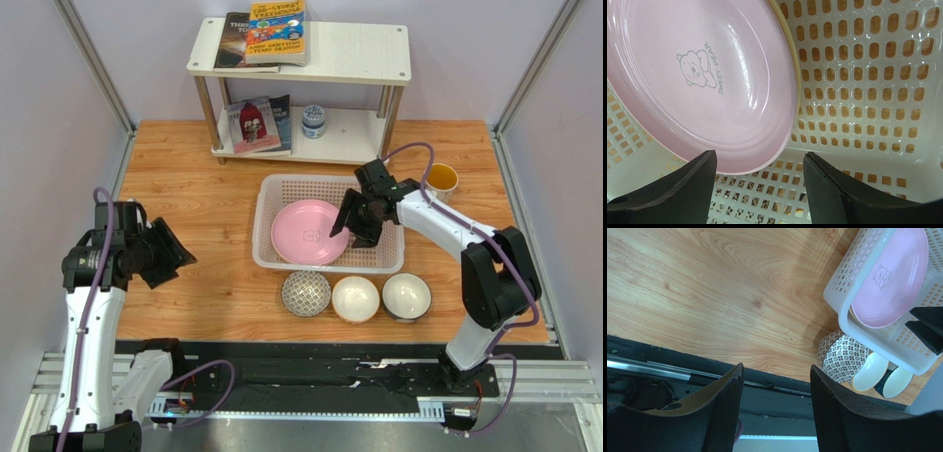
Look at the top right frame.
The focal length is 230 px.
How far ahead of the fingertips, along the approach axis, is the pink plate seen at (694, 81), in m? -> 0.086 meters
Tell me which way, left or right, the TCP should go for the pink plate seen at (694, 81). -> left
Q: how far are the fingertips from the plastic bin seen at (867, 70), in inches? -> 3.7 inches
